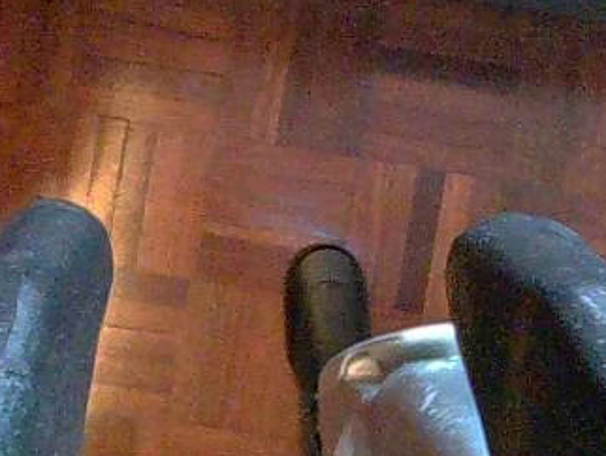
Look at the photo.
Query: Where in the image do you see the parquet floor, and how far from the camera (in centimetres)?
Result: (238,130), 64.9 centimeters
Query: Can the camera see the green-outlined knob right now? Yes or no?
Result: No.
